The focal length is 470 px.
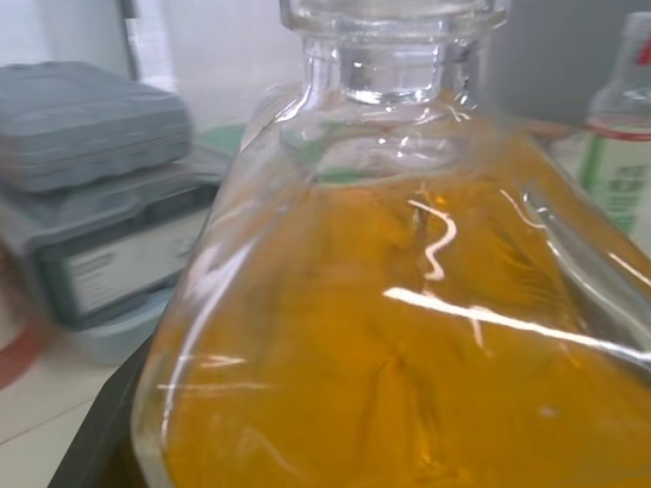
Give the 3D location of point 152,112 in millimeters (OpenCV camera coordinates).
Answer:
(-116, -88, 314)

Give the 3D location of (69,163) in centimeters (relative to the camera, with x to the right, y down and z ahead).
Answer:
(-15.6, -4.9, 28.6)

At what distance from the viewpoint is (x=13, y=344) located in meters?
0.270

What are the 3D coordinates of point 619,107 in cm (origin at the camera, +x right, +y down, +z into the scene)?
(25.1, -11.6, 38.9)

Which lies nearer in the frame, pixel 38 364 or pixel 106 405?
pixel 106 405

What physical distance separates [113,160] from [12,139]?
0.056 meters

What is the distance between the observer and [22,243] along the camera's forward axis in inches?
9.71

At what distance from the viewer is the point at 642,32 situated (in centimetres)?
36.6

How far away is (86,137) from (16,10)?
17.67 inches

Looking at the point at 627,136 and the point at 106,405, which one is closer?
the point at 106,405

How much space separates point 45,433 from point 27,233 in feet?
0.345

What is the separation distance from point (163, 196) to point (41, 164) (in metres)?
0.072

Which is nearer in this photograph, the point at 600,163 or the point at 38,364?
the point at 38,364

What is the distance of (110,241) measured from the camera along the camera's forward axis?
268 millimetres

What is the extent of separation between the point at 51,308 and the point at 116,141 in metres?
0.110

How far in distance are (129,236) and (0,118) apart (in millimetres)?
107

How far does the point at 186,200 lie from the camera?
0.298 meters

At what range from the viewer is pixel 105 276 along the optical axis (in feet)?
0.891

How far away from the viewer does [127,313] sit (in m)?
0.286

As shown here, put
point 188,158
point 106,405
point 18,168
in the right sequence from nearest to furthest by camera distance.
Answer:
point 106,405 < point 18,168 < point 188,158

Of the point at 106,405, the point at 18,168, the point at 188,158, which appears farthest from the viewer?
the point at 188,158

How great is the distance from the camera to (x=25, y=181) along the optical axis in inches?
10.81

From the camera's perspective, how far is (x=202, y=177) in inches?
12.40
